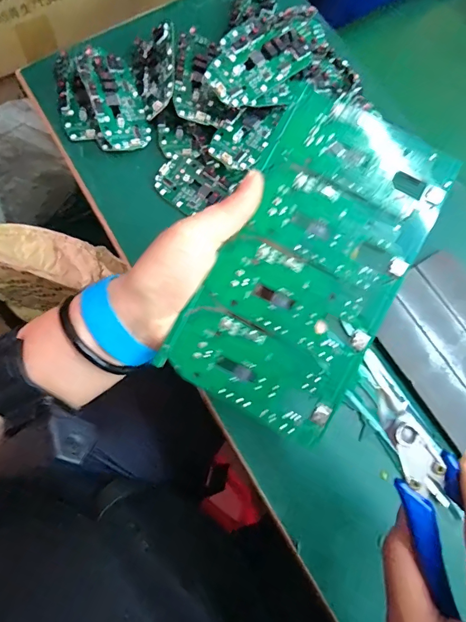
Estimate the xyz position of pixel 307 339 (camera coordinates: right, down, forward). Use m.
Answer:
(0.045, 0.017, 0.233)

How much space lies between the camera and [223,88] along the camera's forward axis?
311 mm

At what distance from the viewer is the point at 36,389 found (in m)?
0.245

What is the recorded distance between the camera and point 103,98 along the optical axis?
1.146ft

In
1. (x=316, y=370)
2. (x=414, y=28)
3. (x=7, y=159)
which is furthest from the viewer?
(x=7, y=159)

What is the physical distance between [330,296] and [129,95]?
278mm

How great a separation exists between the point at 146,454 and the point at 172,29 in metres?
0.467

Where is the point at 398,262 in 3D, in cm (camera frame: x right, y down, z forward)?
(9.8, -2.9, 22.9)

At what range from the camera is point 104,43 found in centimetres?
38.9

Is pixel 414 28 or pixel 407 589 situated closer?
pixel 407 589

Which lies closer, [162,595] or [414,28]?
[162,595]

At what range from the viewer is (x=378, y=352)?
31.9cm

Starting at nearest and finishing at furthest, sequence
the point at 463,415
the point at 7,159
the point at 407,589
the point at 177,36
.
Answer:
1. the point at 407,589
2. the point at 463,415
3. the point at 177,36
4. the point at 7,159

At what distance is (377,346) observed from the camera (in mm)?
319

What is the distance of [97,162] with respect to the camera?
1.197ft

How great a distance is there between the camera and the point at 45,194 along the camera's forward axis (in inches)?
28.58

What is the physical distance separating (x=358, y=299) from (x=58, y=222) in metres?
0.673

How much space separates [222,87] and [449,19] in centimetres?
30.6

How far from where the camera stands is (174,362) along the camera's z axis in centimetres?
23.5

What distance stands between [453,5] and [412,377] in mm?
415

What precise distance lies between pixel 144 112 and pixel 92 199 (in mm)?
96

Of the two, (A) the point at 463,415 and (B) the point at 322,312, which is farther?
(A) the point at 463,415

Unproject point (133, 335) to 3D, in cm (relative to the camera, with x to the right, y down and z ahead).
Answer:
(-5.9, 1.4, 23.6)
